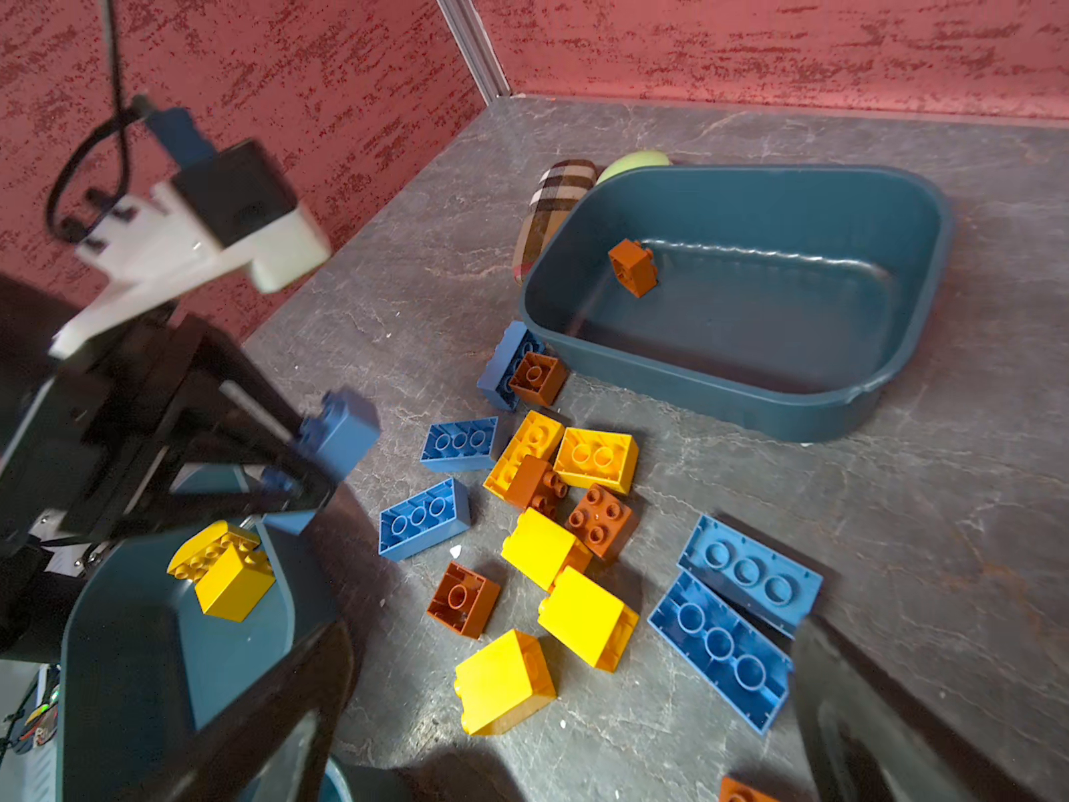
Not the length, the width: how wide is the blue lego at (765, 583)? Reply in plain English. A gripper closing on the blue lego at (765, 583) needs an opening of about 3.2 centimetres.
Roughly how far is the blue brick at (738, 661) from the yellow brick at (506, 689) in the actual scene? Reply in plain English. As the crow flies, the blue brick at (738, 661) to the yellow brick at (506, 689) is 11.5 centimetres.
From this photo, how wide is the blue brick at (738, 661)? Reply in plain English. The width of the blue brick at (738, 661) is 3.2 centimetres.
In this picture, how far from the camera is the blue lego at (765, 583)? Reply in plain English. Looking through the camera, the blue lego at (765, 583) is about 22.6 centimetres away.
